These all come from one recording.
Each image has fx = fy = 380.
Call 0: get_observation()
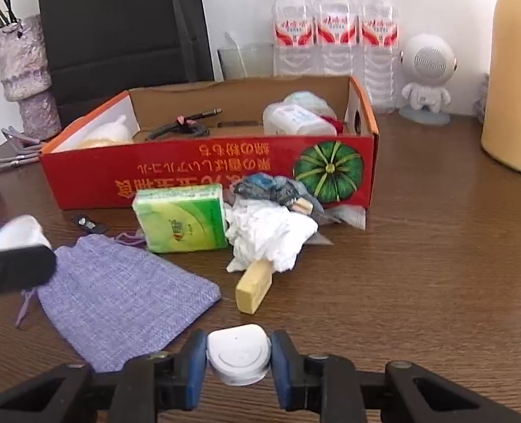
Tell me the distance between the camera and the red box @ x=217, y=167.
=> ~32.3 cm
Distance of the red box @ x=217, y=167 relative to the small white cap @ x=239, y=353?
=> ~22.6 cm
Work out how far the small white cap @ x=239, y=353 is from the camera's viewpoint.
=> ~11.5 cm
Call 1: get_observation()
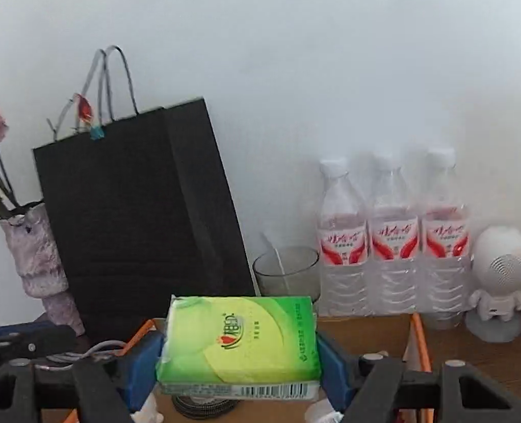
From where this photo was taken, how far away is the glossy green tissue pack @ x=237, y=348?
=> ~11.8 cm
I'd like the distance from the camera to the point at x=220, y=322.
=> ~12.6 cm
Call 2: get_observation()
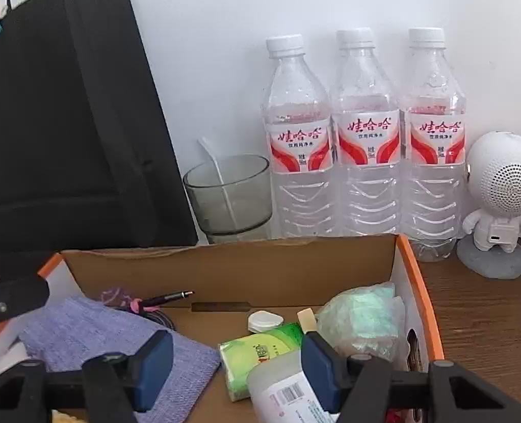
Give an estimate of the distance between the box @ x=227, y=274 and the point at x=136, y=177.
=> ~12.4 cm
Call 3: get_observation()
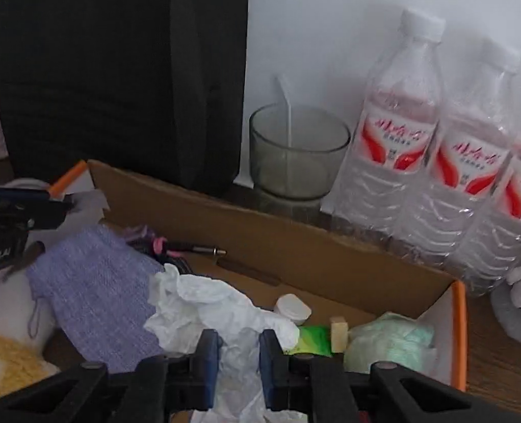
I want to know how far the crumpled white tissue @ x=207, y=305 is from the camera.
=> ~14.6 cm
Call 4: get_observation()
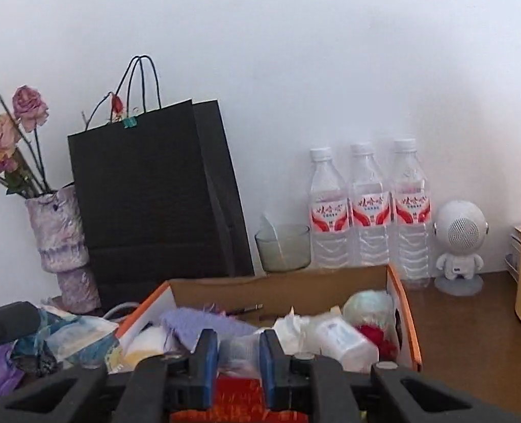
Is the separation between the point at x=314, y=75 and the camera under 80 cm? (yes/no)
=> Yes
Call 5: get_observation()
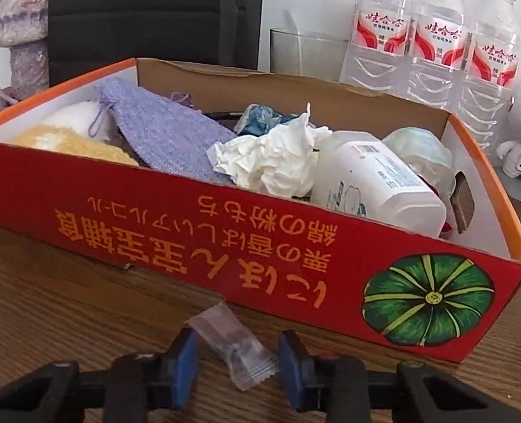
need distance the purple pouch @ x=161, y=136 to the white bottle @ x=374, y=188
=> ~16.7 cm
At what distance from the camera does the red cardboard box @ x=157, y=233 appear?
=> ~17.6 cm
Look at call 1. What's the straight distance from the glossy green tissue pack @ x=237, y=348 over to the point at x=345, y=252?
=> ~33.2 cm
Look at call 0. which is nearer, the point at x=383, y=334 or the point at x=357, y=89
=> The point at x=383, y=334
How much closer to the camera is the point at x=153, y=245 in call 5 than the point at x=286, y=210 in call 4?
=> 43.6 cm
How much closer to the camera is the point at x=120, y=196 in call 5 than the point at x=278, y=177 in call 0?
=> 15.0 cm
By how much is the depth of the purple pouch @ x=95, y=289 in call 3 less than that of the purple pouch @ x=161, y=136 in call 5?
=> 3.7 cm
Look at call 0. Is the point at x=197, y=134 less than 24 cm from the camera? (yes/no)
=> No
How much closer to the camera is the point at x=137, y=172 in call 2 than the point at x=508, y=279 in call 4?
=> 16.7 cm
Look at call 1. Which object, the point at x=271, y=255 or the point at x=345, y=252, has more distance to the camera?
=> The point at x=271, y=255
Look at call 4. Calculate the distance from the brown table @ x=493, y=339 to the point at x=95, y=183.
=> ~61.3 cm
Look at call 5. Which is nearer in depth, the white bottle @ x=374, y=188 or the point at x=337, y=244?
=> The point at x=337, y=244
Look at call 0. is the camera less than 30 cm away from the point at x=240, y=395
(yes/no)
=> Yes
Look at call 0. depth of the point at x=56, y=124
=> ~62.6 cm
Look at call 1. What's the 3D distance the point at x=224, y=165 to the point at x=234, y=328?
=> ~39.3 cm
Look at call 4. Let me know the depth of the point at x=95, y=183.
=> ~57.1 cm
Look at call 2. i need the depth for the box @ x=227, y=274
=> ~32.5 cm
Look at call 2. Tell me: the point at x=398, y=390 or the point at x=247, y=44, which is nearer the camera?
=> The point at x=398, y=390
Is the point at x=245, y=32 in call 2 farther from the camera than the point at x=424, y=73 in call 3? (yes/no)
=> Yes
